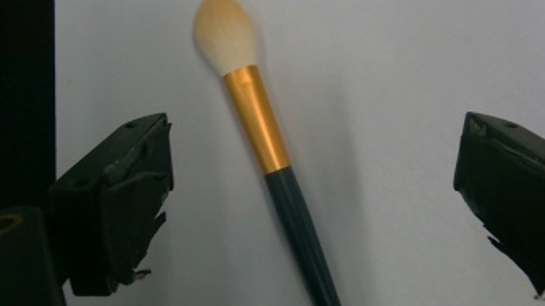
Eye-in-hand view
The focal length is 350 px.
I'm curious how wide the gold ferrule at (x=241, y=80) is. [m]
0.013 m
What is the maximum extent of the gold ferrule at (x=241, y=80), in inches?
1.8 in
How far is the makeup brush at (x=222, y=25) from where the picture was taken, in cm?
15.7 cm
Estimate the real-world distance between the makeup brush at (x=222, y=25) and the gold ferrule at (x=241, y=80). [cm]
2.7 cm
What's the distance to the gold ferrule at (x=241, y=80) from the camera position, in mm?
153 mm
